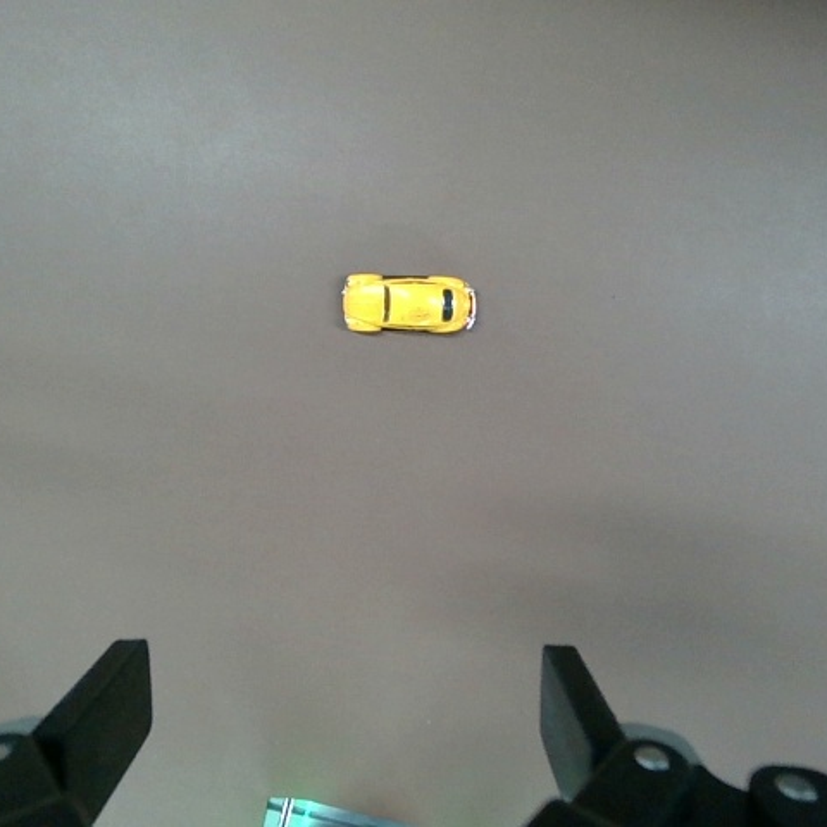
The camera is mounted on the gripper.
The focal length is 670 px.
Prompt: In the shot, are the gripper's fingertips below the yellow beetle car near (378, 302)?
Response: Yes.

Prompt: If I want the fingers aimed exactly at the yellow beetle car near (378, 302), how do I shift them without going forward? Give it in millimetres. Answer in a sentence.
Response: The in-plane displacement between the gripper axis and the yellow beetle car near (378, 302) amounts to 1 millimeter right and 107 millimeters up.

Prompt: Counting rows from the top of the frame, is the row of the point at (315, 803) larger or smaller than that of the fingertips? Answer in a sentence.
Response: The row number is larger for the point at (315, 803).

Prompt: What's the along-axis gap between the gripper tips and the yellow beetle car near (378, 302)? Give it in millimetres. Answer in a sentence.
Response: The fingertips would draw even with the yellow beetle car near (378, 302) after a forward move of 391 millimeters.

